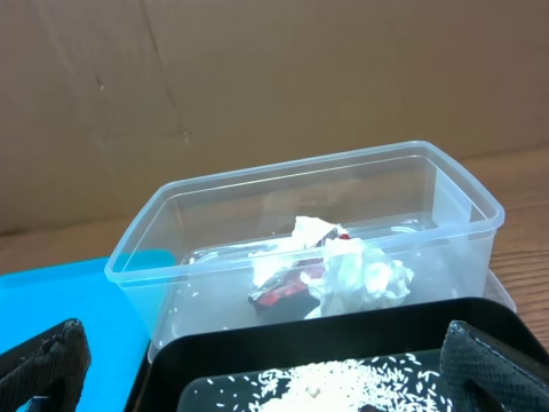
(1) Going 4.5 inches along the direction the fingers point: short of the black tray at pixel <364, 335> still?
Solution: Yes
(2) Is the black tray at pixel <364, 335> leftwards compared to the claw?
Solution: No
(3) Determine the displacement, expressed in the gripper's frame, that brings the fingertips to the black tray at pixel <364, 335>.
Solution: Right by 3.1 inches, down by 5.7 inches, forward by 6.0 inches
